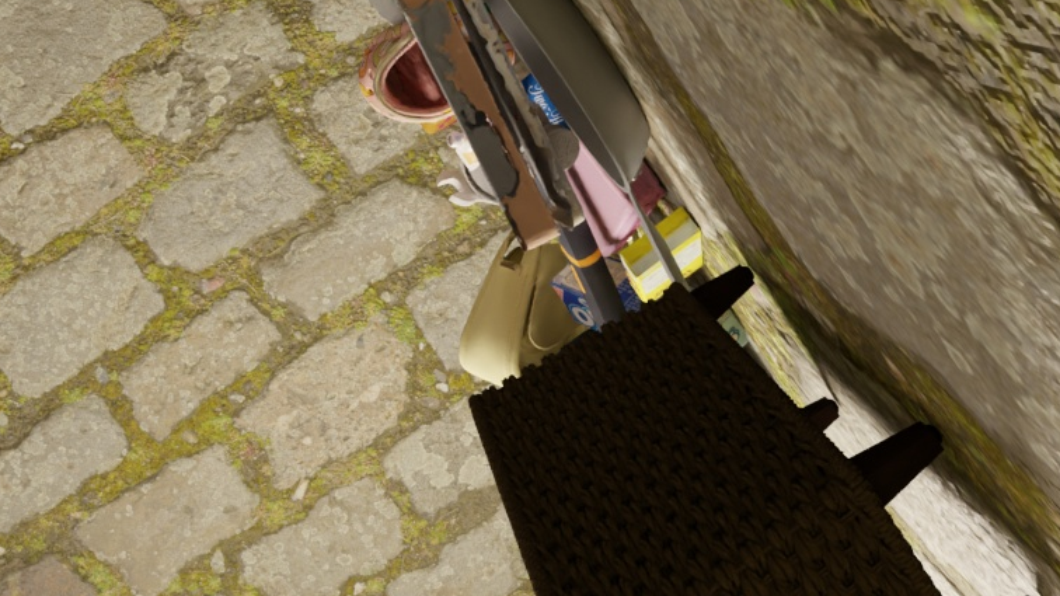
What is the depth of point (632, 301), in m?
1.18
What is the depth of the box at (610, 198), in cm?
111.0
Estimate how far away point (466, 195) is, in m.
1.48
